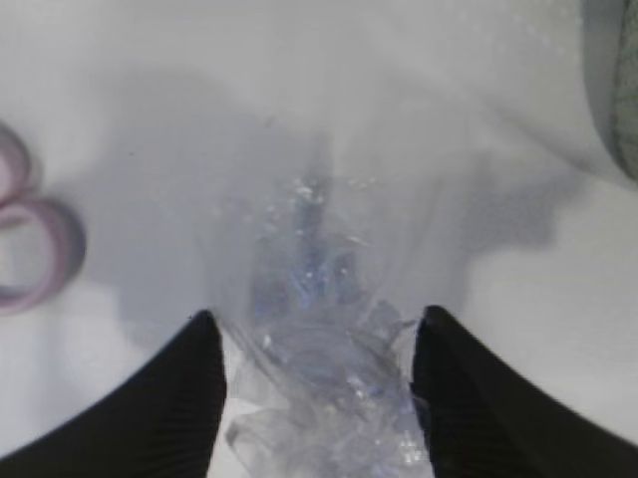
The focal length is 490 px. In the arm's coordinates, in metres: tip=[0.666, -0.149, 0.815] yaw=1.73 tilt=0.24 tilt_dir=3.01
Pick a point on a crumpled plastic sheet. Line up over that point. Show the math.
Crumpled plastic sheet: pixel (319, 368)
Where the gripper would land: (311, 302)
Error right in the picture ≈ 0.002 m
Error up in the picture ≈ -0.015 m
Picture right, in the arm's axes = (cos(yaw), sin(yaw)) = (cos(1.73), sin(1.73)) = (-0.159, 0.987)
Picture up, in the arm's axes = (-sin(yaw), cos(yaw)) = (-0.987, -0.159)
Move = error right × picture right + error up × picture up = 0.002 × (-0.159, 0.987) + (-0.015) × (-0.987, -0.159) = (0.014, 0.004) m
Target = tip + move = (0.666, -0.149) + (0.014, 0.004) = (0.680, -0.145) m
Distance to move = √(0.014² + 0.004²) = 0.015 m
Lined up before moving (within 0.02 m)? 0.015 < 0.02, so yes
